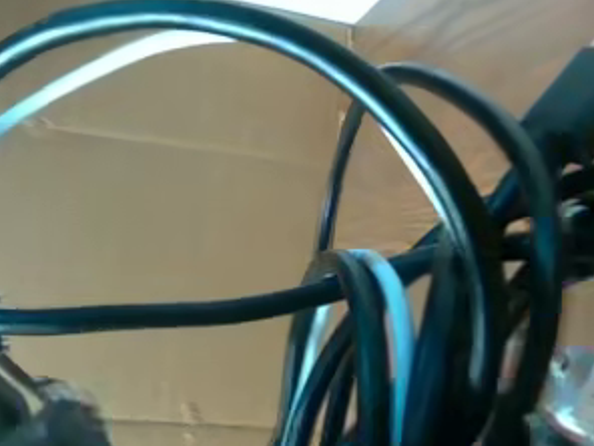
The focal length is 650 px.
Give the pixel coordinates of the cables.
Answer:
(434, 388)

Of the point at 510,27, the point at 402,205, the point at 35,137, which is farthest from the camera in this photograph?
the point at 35,137

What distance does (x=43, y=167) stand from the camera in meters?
0.862

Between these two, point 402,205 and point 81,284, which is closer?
point 402,205

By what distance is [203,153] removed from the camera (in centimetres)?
92.2

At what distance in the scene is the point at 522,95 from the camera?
0.546 m

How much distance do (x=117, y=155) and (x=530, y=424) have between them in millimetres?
856

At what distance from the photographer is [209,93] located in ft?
3.049

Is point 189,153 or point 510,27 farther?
point 189,153

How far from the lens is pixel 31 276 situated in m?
0.851

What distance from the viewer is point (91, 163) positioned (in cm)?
87.9

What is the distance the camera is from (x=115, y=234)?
882 millimetres

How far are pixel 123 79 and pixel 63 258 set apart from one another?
0.260m

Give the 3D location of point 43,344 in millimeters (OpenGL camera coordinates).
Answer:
(-339, -162, -852)

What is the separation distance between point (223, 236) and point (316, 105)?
241 mm

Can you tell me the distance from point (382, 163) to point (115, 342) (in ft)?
1.413

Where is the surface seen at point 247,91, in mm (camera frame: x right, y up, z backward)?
(-73, 191, -945)

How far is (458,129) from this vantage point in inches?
25.45
